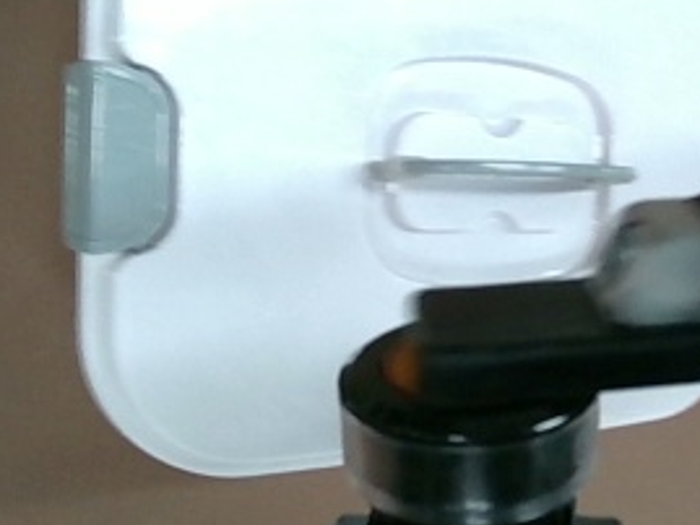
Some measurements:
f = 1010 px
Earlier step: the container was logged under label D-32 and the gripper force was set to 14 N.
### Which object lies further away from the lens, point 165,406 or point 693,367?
Point 165,406 is deeper.

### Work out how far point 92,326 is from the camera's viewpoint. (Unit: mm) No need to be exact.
I'd say 372 mm.

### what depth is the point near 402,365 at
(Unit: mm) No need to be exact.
It's about 141 mm away.

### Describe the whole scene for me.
A white plastic panel, possibly a lid, with rounded corners lies on a brown surface, with a grey-green tab on its left edge and a thin grey bar across a raised outline. In the lower right, a blurry black and silver device with a dark arm covers part of the panel.

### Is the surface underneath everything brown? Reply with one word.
Yes

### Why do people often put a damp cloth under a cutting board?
It keeps the board from sliding around while they chop.

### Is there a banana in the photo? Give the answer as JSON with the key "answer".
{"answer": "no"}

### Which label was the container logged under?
The container was logged under label D-32.

